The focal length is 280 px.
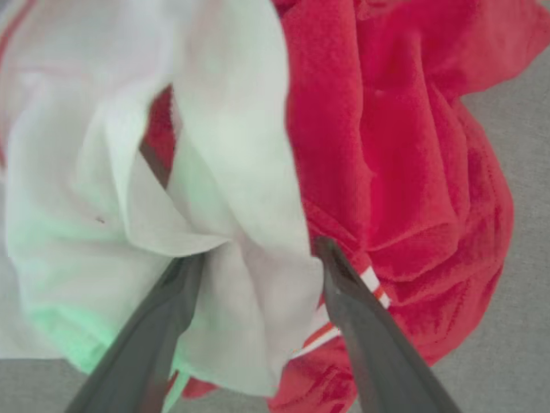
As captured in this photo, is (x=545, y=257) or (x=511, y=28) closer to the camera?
(x=511, y=28)

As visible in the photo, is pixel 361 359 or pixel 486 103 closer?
pixel 361 359

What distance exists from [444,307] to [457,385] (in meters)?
0.069

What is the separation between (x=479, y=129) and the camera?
14.2 centimetres

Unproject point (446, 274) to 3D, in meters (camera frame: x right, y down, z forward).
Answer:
(0.079, 0.031, 0.132)

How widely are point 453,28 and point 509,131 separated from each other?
8.2cm

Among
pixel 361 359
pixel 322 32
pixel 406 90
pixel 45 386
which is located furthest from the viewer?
pixel 45 386

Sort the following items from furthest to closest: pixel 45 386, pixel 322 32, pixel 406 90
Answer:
pixel 45 386
pixel 406 90
pixel 322 32

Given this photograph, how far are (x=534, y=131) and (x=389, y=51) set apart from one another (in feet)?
0.381

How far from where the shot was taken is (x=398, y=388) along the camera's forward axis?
0.190ft

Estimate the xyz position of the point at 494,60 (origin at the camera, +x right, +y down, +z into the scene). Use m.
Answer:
(0.101, -0.067, 0.126)

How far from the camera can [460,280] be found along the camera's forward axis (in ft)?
0.444

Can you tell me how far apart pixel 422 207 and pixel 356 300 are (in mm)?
55

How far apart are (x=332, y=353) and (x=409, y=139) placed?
0.328 ft

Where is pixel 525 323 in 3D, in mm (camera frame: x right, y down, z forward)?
(148, 70, 167)

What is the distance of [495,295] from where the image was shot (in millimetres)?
163

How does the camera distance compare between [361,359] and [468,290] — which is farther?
[468,290]

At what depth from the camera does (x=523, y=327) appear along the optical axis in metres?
0.167

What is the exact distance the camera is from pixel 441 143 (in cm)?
12.4

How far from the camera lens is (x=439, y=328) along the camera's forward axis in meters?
0.133

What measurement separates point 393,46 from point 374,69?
0.042 ft

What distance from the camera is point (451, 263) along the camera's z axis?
13.4cm

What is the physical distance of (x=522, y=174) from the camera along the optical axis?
164mm
